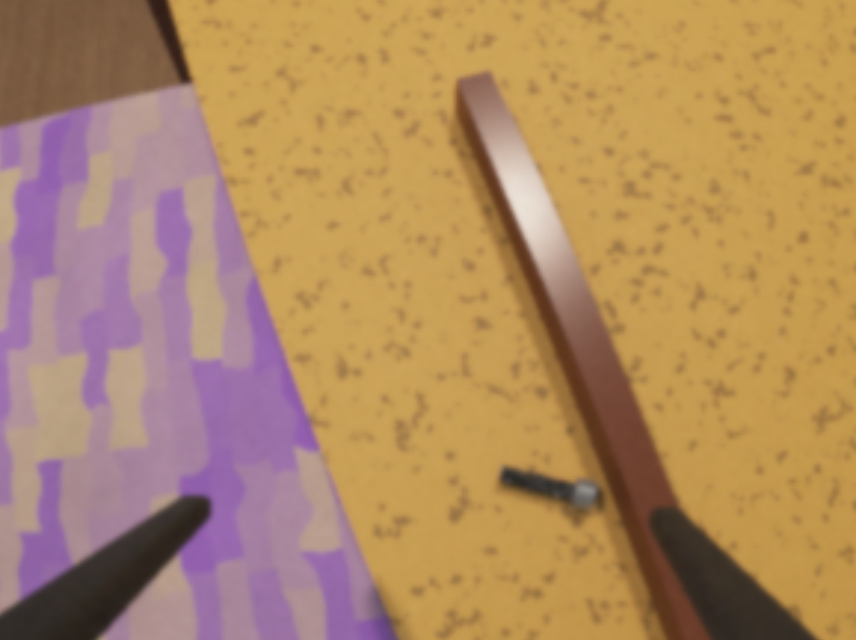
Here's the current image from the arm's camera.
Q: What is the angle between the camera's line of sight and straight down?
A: 19 deg
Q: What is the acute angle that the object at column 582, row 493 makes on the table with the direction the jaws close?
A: 14 deg
